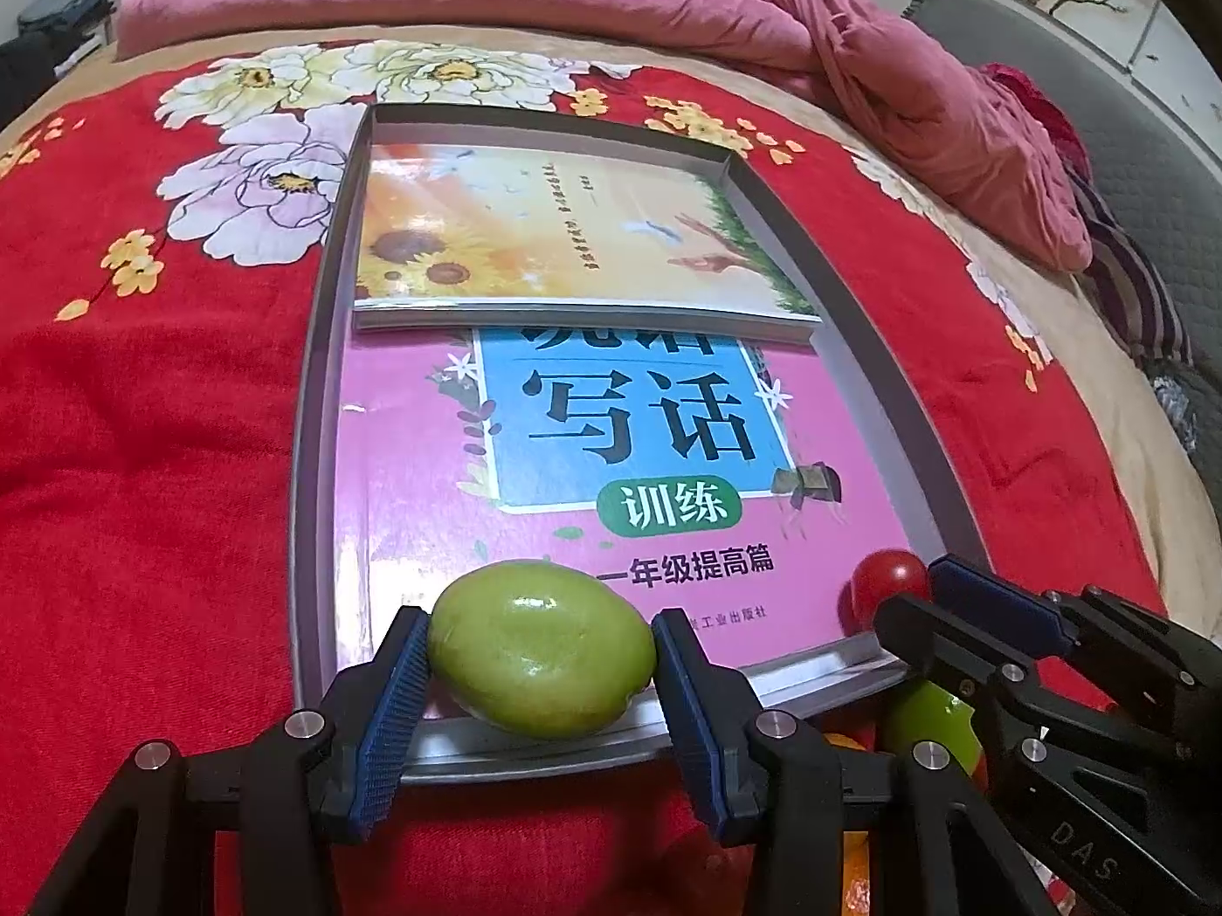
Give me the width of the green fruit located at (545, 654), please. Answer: 0.047 m
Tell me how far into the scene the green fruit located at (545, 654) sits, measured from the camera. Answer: 0.100 m
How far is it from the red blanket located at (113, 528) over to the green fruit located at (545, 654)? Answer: 0.145 m
